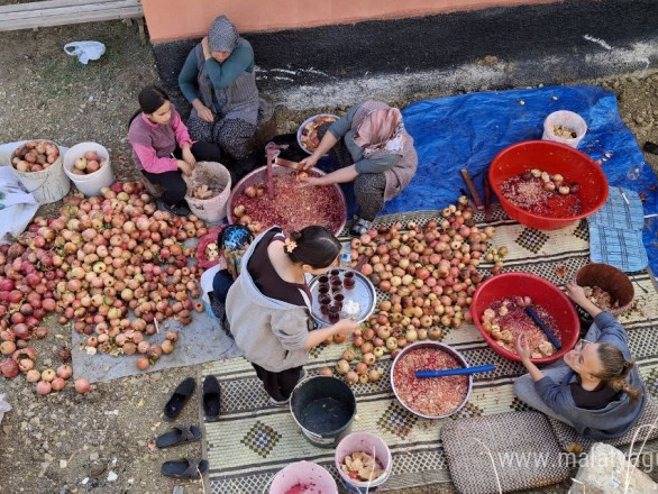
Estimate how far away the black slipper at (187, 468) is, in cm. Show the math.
Opposite edges: (160, 466), (207, 470)
True size across the view ≈ 26.7 cm
Apparent size = sqrt((207 - 160)^2 + (470 - 466)^2) = 47 px
Focal length ≈ 650 px
Depth = focal length * true size / apparent size = 650 * 26.7 / 47 = 369.3 cm
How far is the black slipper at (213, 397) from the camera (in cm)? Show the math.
Opposite edges: (211, 375), (211, 420)
True size across the view ≈ 27.5 cm
Apparent size = 420 - 375 = 45 px
Depth = focal length * true size / apparent size = 650 * 27.5 / 45 = 397.2 cm
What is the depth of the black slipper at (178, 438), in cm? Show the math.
Opposite edges: (154, 441), (201, 430)
True size across the view ≈ 28.4 cm
Apparent size = sqrt((201 - 154)^2 + (441 - 430)^2) = 48 px
Depth = focal length * true size / apparent size = 650 * 28.4 / 48 = 384.6 cm
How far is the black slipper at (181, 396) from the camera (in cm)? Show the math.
Opposite edges: (193, 377), (165, 418)
True size across the view ≈ 30.3 cm
Apparent size = sqrt((193 - 165)^2 + (418 - 377)^2) = 50 px
Depth = focal length * true size / apparent size = 650 * 30.3 / 50 = 393.9 cm
